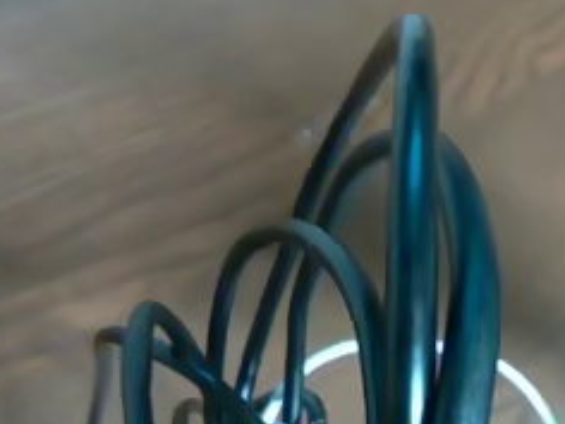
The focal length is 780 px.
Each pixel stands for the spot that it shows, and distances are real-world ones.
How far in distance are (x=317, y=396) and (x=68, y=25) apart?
0.863ft

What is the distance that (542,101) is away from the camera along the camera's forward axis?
64.7 cm

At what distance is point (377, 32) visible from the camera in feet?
1.97

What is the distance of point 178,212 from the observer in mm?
448

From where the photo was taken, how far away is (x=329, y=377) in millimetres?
431

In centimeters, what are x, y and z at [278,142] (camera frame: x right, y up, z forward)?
(-0.1, 4.4, 50.3)

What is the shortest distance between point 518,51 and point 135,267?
0.41m

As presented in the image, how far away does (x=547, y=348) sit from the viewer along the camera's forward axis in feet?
1.67

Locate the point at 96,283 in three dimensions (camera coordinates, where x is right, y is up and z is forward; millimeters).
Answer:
(-91, -36, 408)

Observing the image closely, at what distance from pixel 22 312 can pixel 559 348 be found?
0.34 metres

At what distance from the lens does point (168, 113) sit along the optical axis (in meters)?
0.48

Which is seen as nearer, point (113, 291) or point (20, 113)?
point (113, 291)

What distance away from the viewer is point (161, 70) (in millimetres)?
495

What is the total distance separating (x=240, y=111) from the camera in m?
0.50

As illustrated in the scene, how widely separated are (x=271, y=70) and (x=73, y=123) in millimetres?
144

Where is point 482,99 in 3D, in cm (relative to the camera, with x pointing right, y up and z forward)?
(16.2, 9.1, 61.4)

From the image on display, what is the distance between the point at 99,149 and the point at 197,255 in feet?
0.26

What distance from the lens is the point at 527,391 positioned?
1.585 ft

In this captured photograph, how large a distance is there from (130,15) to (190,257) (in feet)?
0.56
